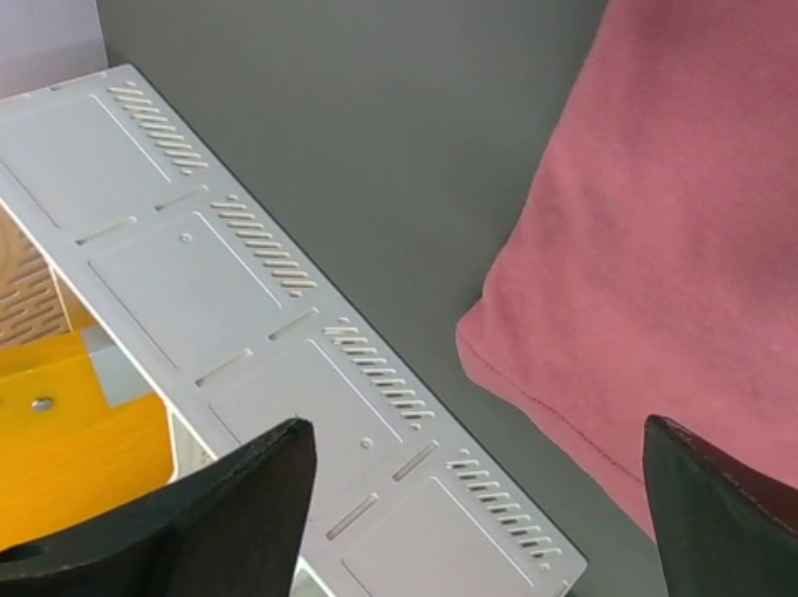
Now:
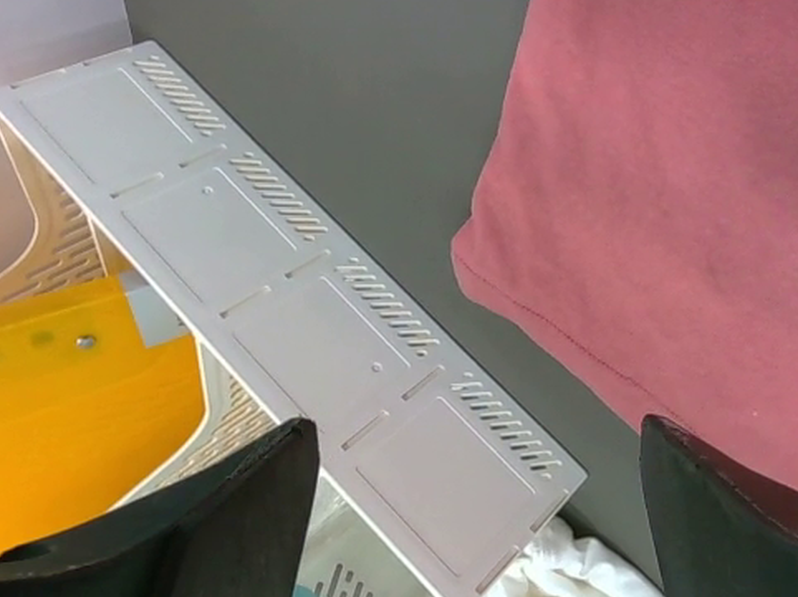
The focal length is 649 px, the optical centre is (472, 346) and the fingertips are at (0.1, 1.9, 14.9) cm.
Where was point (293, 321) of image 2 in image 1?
[276, 390]
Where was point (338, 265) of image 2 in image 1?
[327, 325]
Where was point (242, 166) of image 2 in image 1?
[225, 210]
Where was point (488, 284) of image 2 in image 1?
[497, 372]
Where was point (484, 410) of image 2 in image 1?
[481, 492]
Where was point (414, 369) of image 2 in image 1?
[407, 445]
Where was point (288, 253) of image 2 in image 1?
[273, 312]
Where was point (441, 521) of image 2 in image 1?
out of view
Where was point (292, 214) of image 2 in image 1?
[278, 266]
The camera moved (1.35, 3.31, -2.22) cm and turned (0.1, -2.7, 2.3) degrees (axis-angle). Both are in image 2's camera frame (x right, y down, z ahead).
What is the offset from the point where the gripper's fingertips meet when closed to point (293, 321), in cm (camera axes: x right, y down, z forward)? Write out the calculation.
In image 1: (276, 390)
Lens distortion: small
With the camera's turn undone = (276, 390) rotated by (-0.1, 2.7, -2.3) degrees = (311, 398)
Shift in y = 398 - 321 = 77 px
Pixels from centre = 398 - 346 = 52 px
Depth = (focal length * move down - pixels from centre * move ahead) / shift = (649 * 3.31 - 52 * (-2.22)) / 77 = (2148.19 - (-115.44)) / 77 = 2263.63 / 77 = 29.4 cm
Right of the camera = (x - centre x) * depth / focal length = (293 - 472) * 29.4 / 649 = -8.1 cm
Down from the camera = (y - centre y) * depth / focal length = (321 - 346) * 29.4 / 649 = -1.1 cm
Offset = (right, down, depth) - fingertips = (-8.1, -1.1, 29.4) - (0.1, 1.9, 14.9) = (-8.2, -3.0, 14.5) cm
If I closed now, would that point be between the fingertips? no
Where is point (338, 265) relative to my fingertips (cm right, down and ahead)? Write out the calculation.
In image 1: (327, 325)
Lens distortion: small
With the camera's turn undone = (327, 325) rotated by (-0.1, 2.7, -2.3) degrees = (358, 331)
Shift in y = 331 - 265 = 66 px
Pixels from centre = 331 - 346 = -15 px
Depth = (focal length * move down - pixels from centre * move ahead) / shift = (649 * 3.31 - (-15) * (-2.22)) / 66 = (2148.19 - 33.3) / 66 = 2114.89 / 66 = 32.0 cm
Right of the camera = (x - centre x) * depth / focal length = (338 - 472) * 32.0 / 649 = -6.6 cm
Down from the camera = (y - centre y) * depth / focal length = (265 - 346) * 32.0 / 649 = -4.0 cm
Offset = (right, down, depth) - fingertips = (-6.6, -4.0, 32.0) - (0.1, 1.9, 14.9) = (-6.7, -5.9, 17.1) cm
If I closed now, would that point be between the fingertips? no
